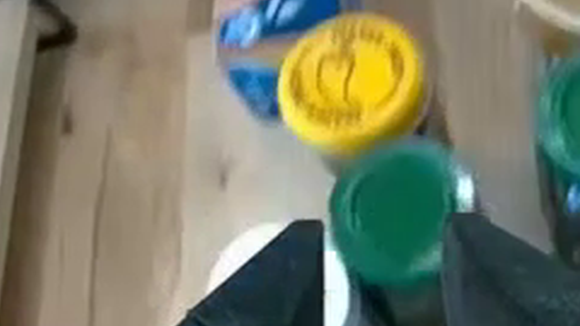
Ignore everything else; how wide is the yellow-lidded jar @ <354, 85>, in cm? approximately 4.9 cm
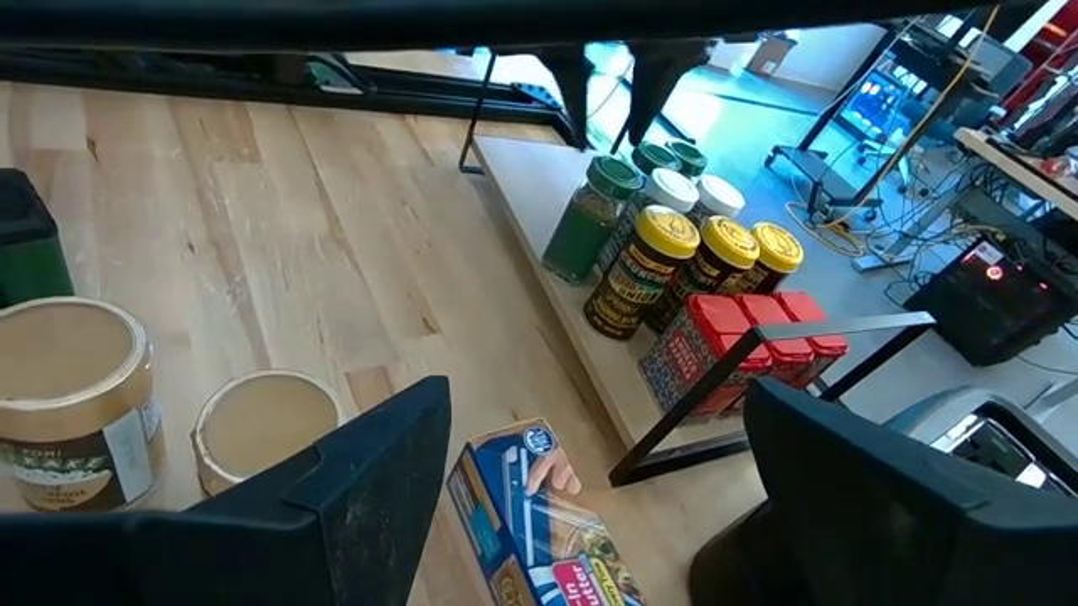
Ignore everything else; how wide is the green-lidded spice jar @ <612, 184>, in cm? approximately 4.2 cm
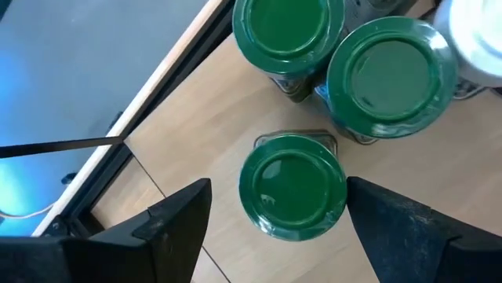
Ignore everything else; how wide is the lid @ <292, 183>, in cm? approximately 4.1 cm
